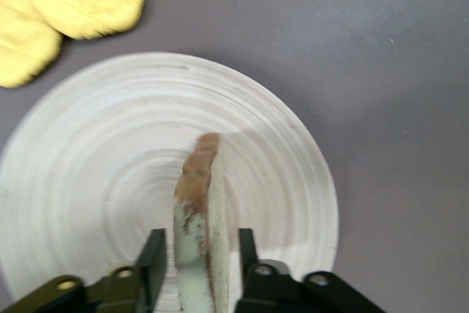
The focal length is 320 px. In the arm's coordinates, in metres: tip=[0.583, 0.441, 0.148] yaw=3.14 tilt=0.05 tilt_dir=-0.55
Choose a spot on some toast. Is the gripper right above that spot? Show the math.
Toast: at (197, 228)
Going straight down, the gripper lands at: (201, 245)
Gap right in the picture ≈ 0.001 m
Gap up in the picture ≈ 0.018 m
Picture right, in the arm's axes = (cos(yaw), sin(yaw)) = (cos(3.14), sin(3.14)) = (-1.000, 0.002)
Picture up, in the arm's axes = (-sin(yaw), cos(yaw)) = (-0.002, -1.000)
Move = gap right · picture right + gap up · picture up = 0.001 · (-1.000, 0.002) + 0.018 · (-0.002, -1.000) = (-0.001, -0.018) m
New position = tip + move = (0.583, 0.441) + (-0.001, -0.018) = (0.582, 0.423) m
Length of the move = √((-0.001)² + (-0.018)²) = 0.018 m
Lined up (within 0.02 m)? 0.018 < 0.02, so yes
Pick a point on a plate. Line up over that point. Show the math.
Plate: at (83, 179)
Going straight down, the gripper lands at: (201, 245)
Gap right in the picture ≈ -0.124 m
Gap up in the picture ≈ 0.004 m
Picture right, in the arm's axes = (cos(yaw), sin(yaw)) = (cos(3.14), sin(3.14)) = (-1.000, 0.002)
Picture up, in the arm's axes = (-sin(yaw), cos(yaw)) = (-0.002, -1.000)
Move = gap right · picture right + gap up · picture up = -0.124 · (-1.000, 0.002) + 0.004 · (-0.002, -1.000) = (0.124, -0.004) m
New position = tip + move = (0.583, 0.441) + (0.124, -0.004) = (0.707, 0.437) m
Length of the move = √(0.124² + (-0.004)²) = 0.124 m
Lined up before moving (within 0.02 m)? 0.124 ≥ 0.02, so no
